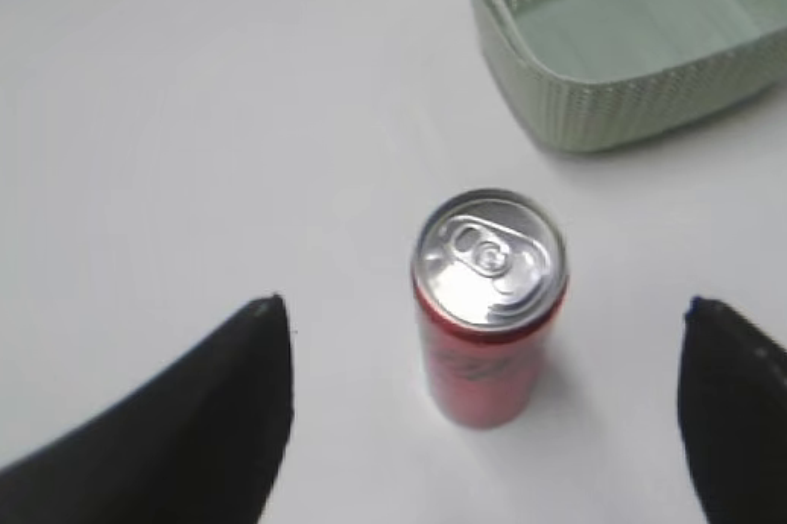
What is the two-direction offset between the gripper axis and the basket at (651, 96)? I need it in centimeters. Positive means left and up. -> [-9.3, -3.8]
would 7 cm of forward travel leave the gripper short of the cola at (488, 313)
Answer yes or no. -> Yes
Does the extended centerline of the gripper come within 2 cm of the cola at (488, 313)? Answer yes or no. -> No
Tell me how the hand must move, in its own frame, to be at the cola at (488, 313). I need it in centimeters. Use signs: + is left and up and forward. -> [-0.2, -5.5, 9.9]
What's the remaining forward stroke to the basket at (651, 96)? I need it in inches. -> 11.4
